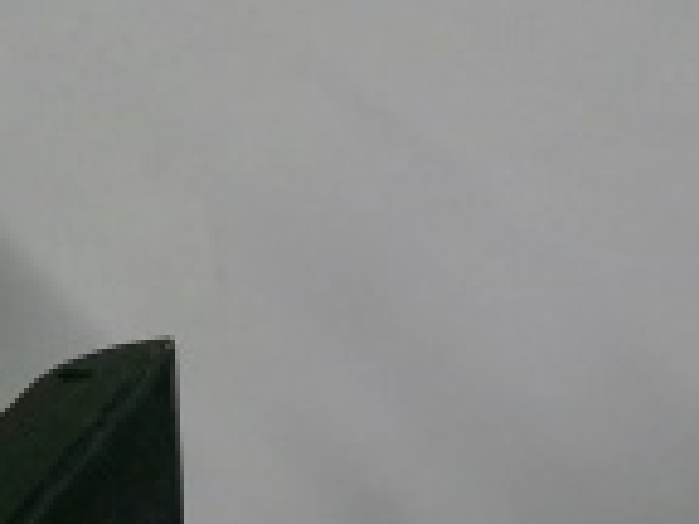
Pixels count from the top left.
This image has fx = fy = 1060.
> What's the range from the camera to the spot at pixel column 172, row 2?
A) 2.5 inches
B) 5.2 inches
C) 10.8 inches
C) 10.8 inches
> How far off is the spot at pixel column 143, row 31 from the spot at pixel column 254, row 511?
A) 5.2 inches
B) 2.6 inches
A) 5.2 inches
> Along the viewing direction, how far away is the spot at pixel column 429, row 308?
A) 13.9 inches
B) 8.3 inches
B) 8.3 inches
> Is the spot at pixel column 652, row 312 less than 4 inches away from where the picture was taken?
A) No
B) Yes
A) No
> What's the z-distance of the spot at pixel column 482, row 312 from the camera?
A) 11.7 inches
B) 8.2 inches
B) 8.2 inches
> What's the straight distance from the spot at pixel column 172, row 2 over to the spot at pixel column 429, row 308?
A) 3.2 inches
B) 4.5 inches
B) 4.5 inches
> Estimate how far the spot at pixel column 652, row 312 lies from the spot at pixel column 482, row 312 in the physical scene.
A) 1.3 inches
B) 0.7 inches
A) 1.3 inches
